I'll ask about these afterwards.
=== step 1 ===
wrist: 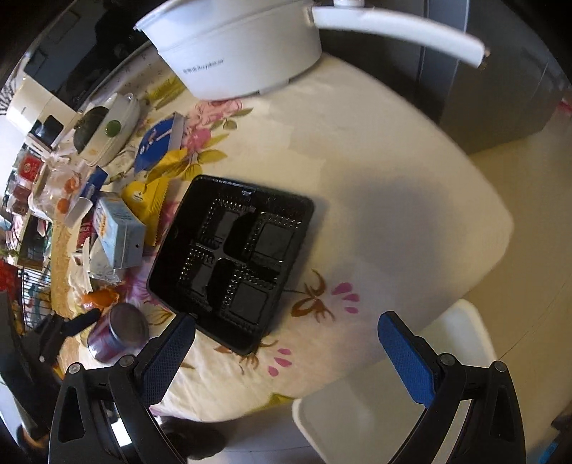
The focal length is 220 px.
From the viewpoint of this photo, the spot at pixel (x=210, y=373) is 6.4 inches away.
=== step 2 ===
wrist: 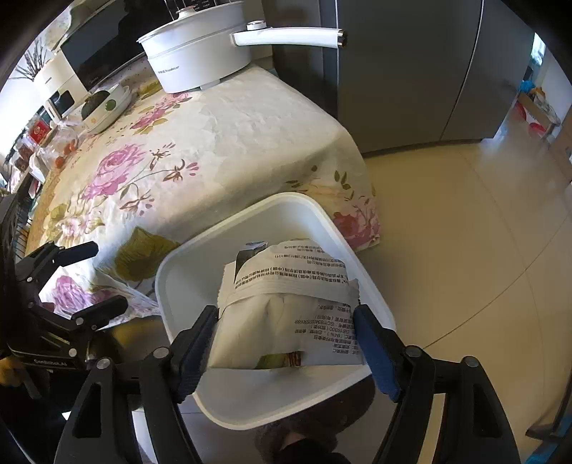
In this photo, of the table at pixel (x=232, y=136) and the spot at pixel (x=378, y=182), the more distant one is the spot at pixel (x=378, y=182).
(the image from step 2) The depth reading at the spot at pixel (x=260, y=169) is 8.6 inches.
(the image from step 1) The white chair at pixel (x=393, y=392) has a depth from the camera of 7.1 inches.
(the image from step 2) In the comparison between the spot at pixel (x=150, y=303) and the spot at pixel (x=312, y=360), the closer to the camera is the spot at pixel (x=312, y=360).
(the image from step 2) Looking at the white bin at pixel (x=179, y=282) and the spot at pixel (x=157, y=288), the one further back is the white bin at pixel (x=179, y=282).
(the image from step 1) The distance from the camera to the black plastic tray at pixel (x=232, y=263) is 6.7 inches.
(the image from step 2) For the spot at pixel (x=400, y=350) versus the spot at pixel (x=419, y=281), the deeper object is the spot at pixel (x=419, y=281).
